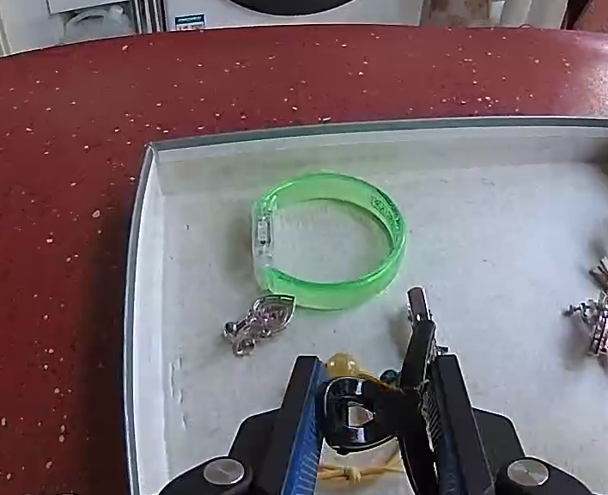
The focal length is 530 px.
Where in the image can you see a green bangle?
[329,241]

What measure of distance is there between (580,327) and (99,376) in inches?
8.64

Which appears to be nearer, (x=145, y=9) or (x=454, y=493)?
(x=454, y=493)

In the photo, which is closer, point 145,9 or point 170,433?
point 170,433

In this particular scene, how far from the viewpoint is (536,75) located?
0.375 m

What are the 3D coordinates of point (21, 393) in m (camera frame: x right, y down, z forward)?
(-0.128, 0.065, 0.208)

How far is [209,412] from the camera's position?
0.664 ft

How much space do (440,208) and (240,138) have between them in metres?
0.109

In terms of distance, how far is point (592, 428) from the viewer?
0.191 meters

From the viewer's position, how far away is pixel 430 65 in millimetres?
377

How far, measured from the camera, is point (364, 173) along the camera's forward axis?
0.284 meters

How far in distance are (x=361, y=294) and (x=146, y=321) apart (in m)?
0.092

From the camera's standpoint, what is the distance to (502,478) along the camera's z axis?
7.3 cm

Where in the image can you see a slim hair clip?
[418, 327]

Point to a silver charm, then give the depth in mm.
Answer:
(255, 327), 222 mm

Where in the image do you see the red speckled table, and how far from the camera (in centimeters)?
(28, 249), 26.0 centimeters

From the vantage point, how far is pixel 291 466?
82 mm

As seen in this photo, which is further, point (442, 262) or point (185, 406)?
point (442, 262)

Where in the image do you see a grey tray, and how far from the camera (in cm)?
(139, 335), 20.0 cm

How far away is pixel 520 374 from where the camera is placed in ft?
0.686

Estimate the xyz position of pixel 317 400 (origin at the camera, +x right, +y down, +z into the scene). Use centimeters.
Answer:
(0.2, 3.2, 10.8)

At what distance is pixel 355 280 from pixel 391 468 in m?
0.080
